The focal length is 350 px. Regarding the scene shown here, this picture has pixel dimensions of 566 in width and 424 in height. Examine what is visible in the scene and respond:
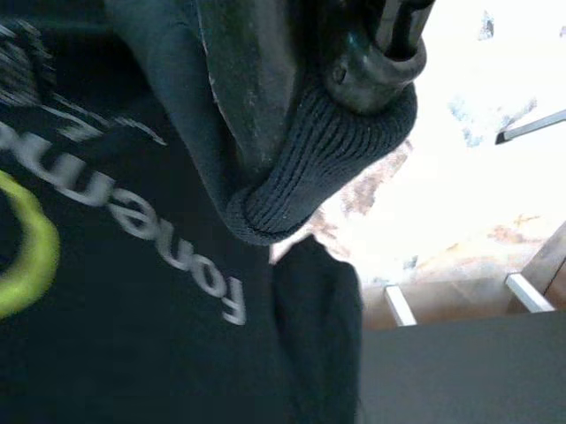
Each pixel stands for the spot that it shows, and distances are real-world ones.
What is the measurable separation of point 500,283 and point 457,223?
292 mm

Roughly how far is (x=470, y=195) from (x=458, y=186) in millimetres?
48

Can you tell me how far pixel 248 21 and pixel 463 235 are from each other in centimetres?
99.1

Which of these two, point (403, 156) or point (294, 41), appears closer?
point (294, 41)

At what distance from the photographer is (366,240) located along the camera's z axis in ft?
2.955

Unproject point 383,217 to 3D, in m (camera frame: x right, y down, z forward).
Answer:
(0.249, 0.003, 0.871)

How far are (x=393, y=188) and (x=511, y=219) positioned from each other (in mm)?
363

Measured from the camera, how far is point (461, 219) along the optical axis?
90.5 centimetres

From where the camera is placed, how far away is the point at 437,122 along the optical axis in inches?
29.76

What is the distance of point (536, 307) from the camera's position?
941mm

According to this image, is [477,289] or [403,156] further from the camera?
[477,289]

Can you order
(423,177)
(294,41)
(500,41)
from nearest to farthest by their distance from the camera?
(294,41) < (500,41) < (423,177)

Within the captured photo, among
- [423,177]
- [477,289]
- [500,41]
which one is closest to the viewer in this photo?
[500,41]

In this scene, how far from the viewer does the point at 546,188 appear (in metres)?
0.888

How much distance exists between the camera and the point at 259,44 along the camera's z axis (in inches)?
2.89

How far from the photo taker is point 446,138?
2.556 ft

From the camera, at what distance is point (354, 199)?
0.833m

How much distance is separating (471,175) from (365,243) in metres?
0.300

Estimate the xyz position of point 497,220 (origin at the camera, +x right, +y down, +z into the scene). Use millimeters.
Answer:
(566, 11, 921)

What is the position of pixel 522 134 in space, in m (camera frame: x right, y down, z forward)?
(0.502, -0.171, 0.732)

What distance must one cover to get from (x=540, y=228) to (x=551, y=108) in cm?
34.3

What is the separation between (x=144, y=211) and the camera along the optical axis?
0.192 metres
